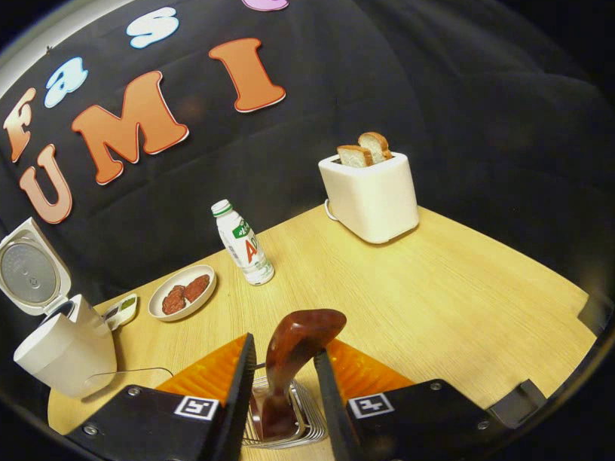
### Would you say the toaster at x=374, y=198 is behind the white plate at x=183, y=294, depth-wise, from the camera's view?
no

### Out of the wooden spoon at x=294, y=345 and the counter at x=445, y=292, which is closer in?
Should be the wooden spoon.

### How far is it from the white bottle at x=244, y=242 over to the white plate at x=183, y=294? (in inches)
Straight line: 10.1 inches.

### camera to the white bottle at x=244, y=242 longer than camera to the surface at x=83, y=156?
no

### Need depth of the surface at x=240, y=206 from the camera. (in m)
Roughly 0.712 metres from the viewpoint.

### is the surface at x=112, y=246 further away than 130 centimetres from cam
no

